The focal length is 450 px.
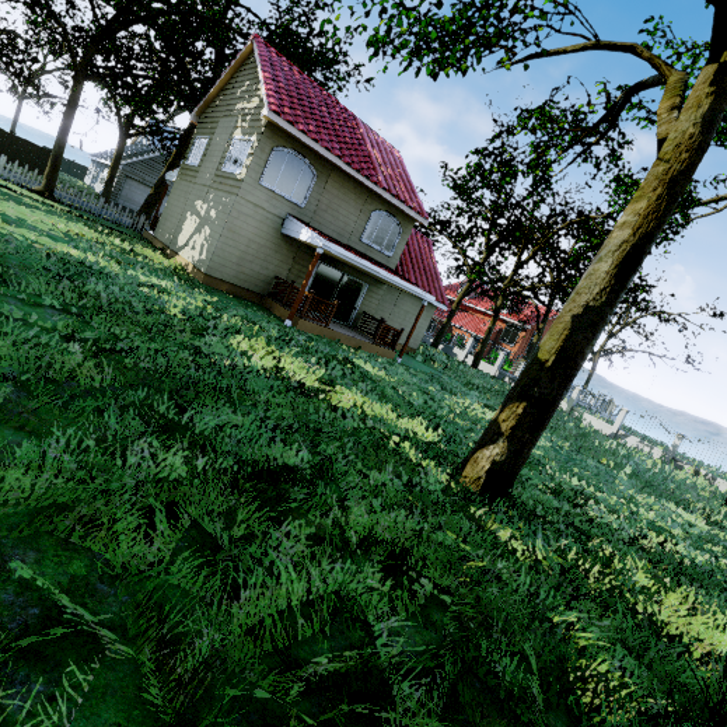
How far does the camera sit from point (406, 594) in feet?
11.8

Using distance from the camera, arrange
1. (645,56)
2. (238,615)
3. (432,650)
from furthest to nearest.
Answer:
(645,56) → (432,650) → (238,615)

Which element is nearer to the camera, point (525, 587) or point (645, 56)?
point (525, 587)

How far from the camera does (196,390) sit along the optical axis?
6.09 metres

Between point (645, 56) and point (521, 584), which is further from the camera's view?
point (645, 56)

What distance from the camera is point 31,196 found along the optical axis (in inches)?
728

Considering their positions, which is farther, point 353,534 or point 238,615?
point 353,534

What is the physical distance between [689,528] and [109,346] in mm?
13952

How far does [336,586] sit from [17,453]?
2.46 m

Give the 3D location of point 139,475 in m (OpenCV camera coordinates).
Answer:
(-1.79, 0.89, 3.73)

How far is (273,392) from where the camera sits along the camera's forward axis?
7.17m

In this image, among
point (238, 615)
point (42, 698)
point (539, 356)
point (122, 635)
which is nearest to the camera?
point (42, 698)

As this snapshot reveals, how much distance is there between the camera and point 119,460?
3.66 m

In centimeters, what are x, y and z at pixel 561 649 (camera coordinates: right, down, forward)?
(168, 241, 384)

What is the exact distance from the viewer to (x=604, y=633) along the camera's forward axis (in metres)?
4.16

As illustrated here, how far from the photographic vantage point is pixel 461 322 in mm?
52671

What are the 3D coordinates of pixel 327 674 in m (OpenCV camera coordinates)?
(-0.20, 1.77, 2.67)

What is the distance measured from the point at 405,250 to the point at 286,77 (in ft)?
32.5

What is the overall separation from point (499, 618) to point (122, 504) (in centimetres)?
317

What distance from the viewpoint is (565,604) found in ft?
15.0

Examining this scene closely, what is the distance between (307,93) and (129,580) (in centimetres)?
1970

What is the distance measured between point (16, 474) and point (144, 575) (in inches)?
45.0

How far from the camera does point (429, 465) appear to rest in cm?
661
